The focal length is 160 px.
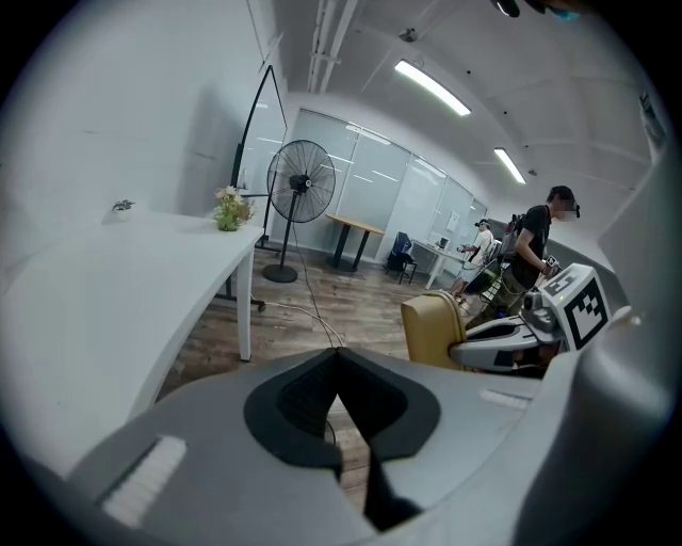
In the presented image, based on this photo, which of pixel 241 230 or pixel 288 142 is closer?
pixel 241 230

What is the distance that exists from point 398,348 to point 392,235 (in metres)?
2.60

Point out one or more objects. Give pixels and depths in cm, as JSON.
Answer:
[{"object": "standing fan", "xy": [302, 183], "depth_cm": 144.9}, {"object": "container", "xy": [432, 328], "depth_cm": 17.7}]

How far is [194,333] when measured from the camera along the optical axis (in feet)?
2.69

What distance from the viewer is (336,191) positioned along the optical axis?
2762 millimetres

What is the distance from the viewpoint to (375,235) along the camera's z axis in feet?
10.72

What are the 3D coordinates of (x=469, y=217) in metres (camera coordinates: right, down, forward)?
(3.581, -1.474, 3.582)

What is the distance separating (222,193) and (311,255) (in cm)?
235.8

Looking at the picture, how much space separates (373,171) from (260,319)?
3.02 metres

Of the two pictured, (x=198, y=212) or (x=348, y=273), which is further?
(x=348, y=273)

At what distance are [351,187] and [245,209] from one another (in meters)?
2.69

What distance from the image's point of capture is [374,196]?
292.8 centimetres

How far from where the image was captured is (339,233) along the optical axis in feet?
10.16

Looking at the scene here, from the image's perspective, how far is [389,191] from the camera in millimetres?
2929

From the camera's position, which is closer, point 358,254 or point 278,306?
point 278,306

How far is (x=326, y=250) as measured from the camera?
10.453ft

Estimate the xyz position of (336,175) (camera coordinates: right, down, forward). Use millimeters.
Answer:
(-41, -1708, 2638)

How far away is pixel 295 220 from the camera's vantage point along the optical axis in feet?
5.19
